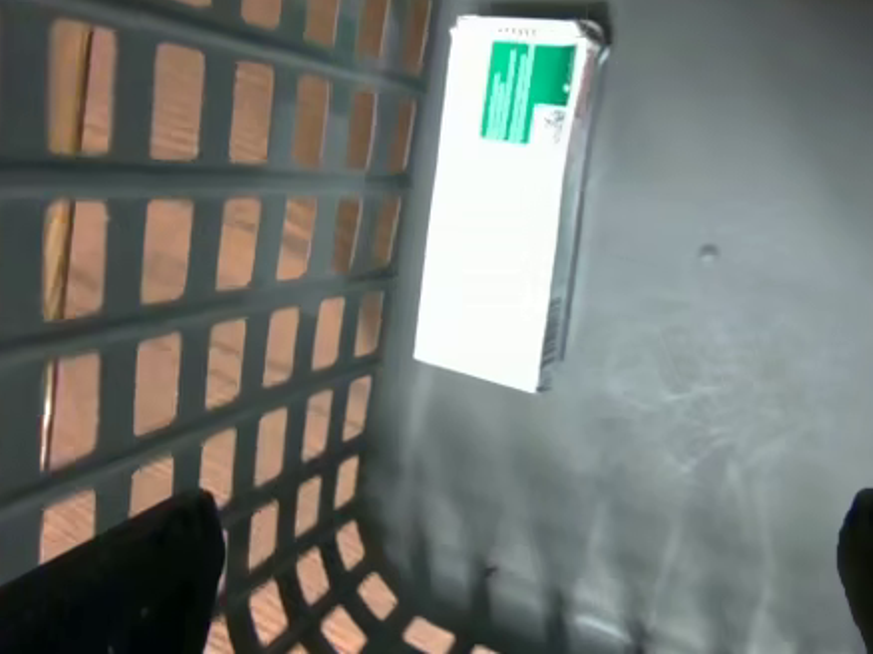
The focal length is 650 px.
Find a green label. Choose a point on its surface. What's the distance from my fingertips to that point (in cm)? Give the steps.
Where the fingertips would meet: pixel (520, 525), depth ~ 9.5 cm
Green label: pixel (509, 90), depth ~ 22.3 cm
Ahead = object depth - fingertip depth = 22.3 - 9.5 = 12.8 cm
Right of the fingertips ~ -0.5 cm
Down from the fingertips ~ -10.4 cm
Total distance = sqrt(ahead**2 + right**2 + down**2) = sqrt(12.8**2 + (-0.5)**2 + (-10.4)**2) = 16.5 cm
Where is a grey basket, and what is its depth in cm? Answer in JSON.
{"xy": [842, 236], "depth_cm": 21.8}
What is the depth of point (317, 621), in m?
0.256
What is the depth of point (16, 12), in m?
0.119
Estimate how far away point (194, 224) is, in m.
0.171
